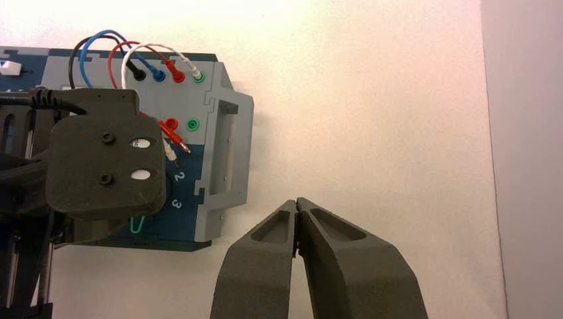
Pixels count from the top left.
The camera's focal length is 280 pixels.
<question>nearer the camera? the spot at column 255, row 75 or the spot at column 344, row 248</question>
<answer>spot at column 344, row 248</answer>
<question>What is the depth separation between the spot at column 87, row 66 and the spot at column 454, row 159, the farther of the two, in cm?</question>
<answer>5.0</answer>
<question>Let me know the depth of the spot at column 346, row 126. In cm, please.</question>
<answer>39.1</answer>
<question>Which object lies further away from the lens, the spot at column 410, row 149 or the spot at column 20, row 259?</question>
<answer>spot at column 410, row 149</answer>
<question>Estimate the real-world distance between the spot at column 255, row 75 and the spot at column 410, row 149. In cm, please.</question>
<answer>24.0</answer>
